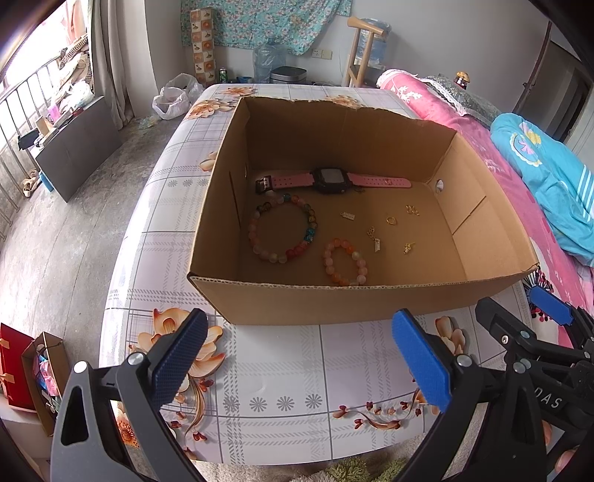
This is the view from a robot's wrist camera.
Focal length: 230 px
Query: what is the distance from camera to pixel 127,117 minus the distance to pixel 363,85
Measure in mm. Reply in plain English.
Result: Pixel 127,117 is farther by 364 millimetres.
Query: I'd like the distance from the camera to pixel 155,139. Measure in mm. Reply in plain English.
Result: It's about 1088 millimetres away.
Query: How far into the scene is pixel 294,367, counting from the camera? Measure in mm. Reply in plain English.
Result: 187 millimetres or so.
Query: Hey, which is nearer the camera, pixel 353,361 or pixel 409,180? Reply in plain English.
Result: Pixel 353,361, it seems.
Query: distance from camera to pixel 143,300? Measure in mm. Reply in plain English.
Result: It's about 197 millimetres away.
